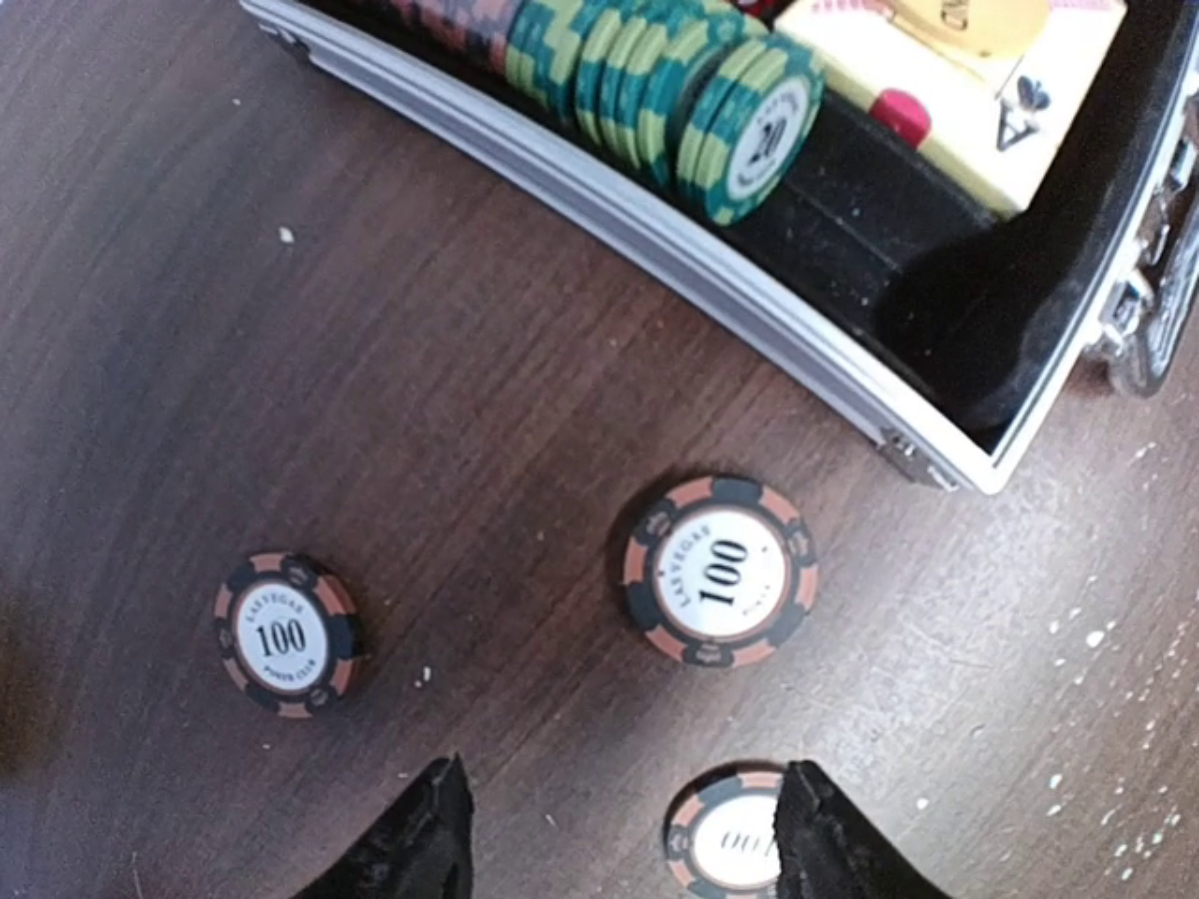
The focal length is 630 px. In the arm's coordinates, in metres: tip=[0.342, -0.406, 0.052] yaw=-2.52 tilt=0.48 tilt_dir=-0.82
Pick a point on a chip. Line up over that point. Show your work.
Chip: at (285, 617)
Spot straight below the gripper: (634, 715)
Offset right in the picture ≈ -0.081 m
Offset up in the picture ≈ 0.020 m
Picture right, in the arm's axes = (cos(yaw), sin(yaw)) = (cos(-2.52), sin(-2.52)) = (-0.813, -0.582)
Picture up, in the arm's axes = (-sin(yaw), cos(yaw)) = (0.582, -0.813)
Move = offset right * picture right + offset up * picture up = -0.081 * (-0.813, -0.582) + 0.020 * (0.582, -0.813) = (0.077, 0.031) m
Target = tip + move = (0.342, -0.406) + (0.077, 0.031) = (0.419, -0.375) m
Distance to move = sqrt(0.077^2 + 0.031^2) = 0.083 m
Already lined up (within 0.02 m)? 0.083 >= 0.02, so no
